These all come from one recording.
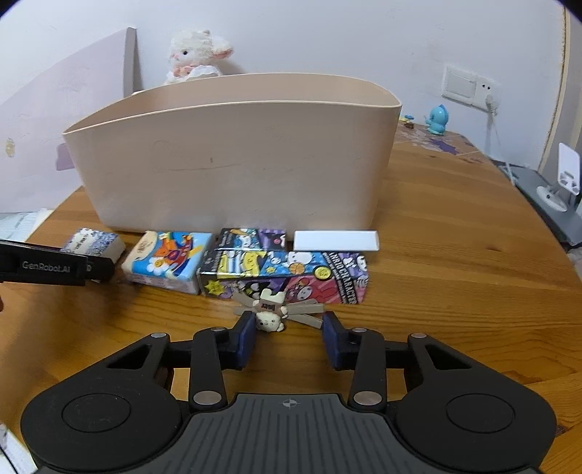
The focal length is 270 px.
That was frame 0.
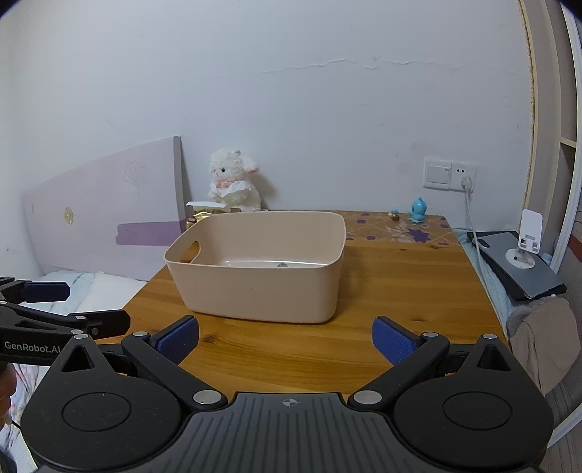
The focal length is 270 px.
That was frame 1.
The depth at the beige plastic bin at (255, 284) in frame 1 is 15.1 inches.
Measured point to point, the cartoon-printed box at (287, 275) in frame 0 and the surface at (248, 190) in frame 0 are 2.5 inches apart.
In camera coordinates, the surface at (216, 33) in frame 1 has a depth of 24.4 inches.
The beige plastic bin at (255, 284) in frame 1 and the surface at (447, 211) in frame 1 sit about 26.9 inches from each other.
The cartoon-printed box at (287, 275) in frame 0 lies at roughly 6.7 inches from the camera.
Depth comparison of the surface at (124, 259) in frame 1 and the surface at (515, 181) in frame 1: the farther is the surface at (124, 259) in frame 1.
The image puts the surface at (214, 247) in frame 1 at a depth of 23.2 inches.
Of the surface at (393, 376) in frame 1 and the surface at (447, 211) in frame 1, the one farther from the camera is the surface at (447, 211) in frame 1.
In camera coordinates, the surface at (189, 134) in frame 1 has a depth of 32.2 inches.
